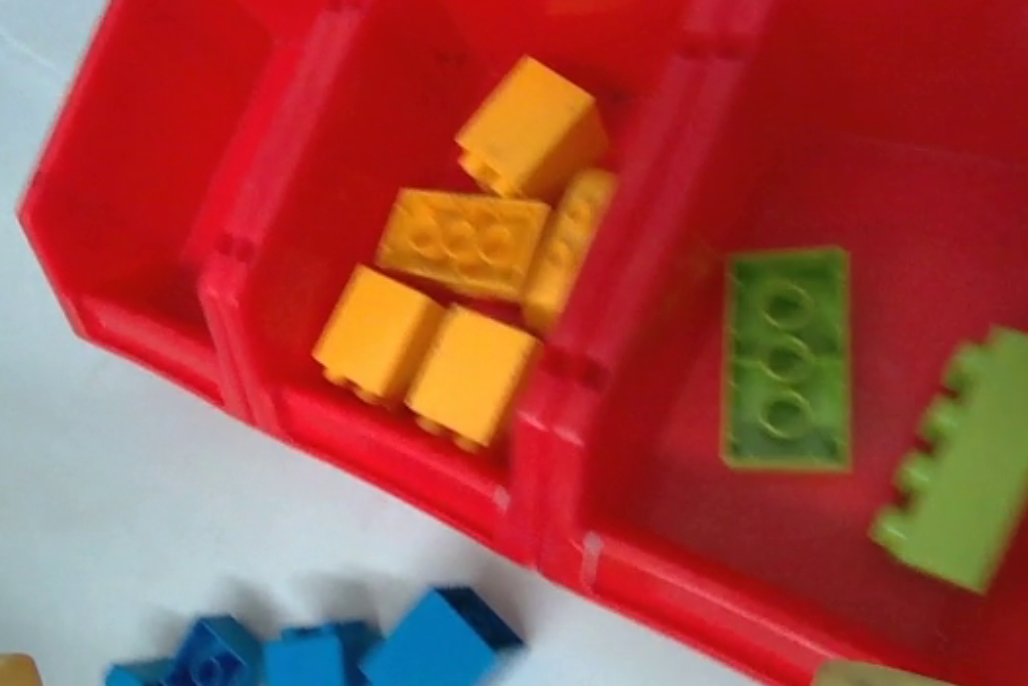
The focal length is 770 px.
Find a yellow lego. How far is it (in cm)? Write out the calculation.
Location: (538, 129)
Endpoints: (490, 193), (578, 88)
Apparent span = √((578 - 490)² + (193 - 88)²) = 137 px
Actual span ≈ 4.5 cm
Depth = focal length × actual span / apparent span = 770 × 4.5 / 137 = 25.3 cm
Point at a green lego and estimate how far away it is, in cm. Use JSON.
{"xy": [968, 489], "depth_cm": 18.7}
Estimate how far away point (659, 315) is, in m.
0.198
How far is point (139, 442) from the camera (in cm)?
36.3
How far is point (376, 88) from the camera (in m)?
0.263
